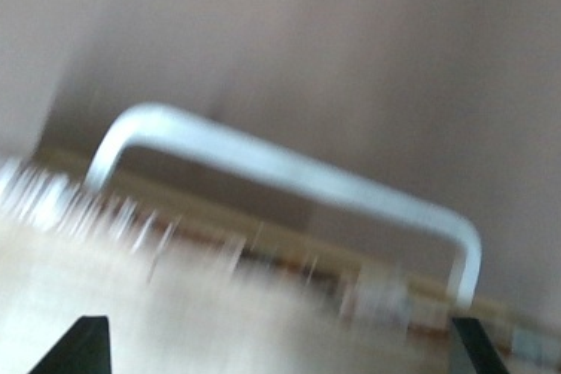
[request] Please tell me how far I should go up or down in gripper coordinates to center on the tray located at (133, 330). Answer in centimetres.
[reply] down: 4.0
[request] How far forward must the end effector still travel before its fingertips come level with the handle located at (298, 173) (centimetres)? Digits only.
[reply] 22.3
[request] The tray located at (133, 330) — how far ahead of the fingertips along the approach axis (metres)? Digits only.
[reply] 0.084
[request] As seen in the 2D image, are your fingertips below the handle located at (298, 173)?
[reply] yes
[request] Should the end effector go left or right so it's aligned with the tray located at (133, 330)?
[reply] left
